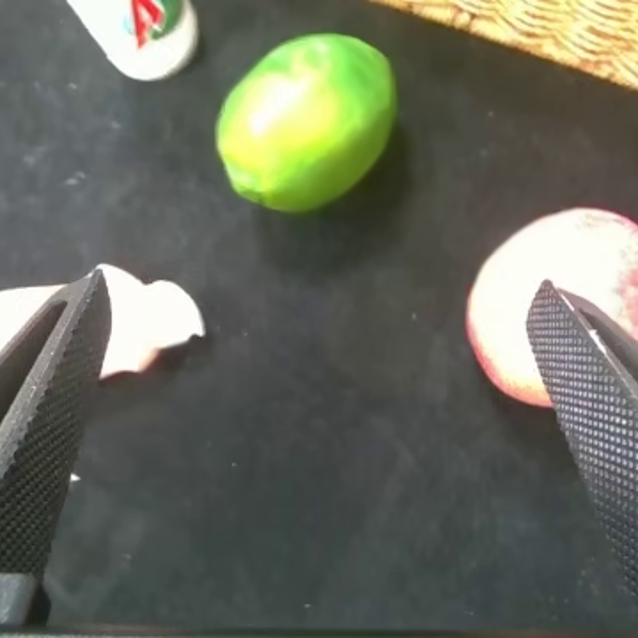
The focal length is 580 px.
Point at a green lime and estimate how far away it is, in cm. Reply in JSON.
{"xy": [305, 121], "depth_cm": 22.2}
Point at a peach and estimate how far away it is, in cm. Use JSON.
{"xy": [585, 248], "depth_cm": 18.4}
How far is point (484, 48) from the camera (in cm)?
27.2
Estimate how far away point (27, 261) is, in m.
0.299
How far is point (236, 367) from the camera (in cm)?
26.5
